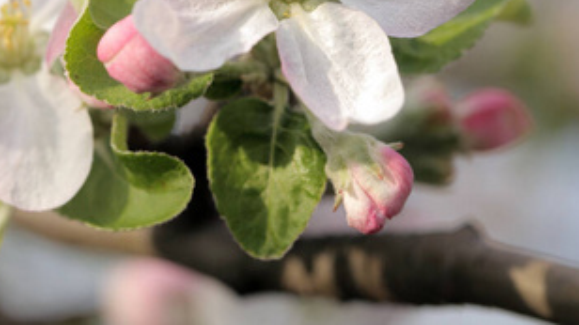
> the unopened bud at pixel (x=365, y=177) how wide
Measure in m. No need to be exact. Just the number.
0.01
> How far are the cluster of blossoms at pixel (x=190, y=14) and the unopened bud at pixel (x=365, y=177) from each other (m)? No need to be exact. Just the number.
0.03
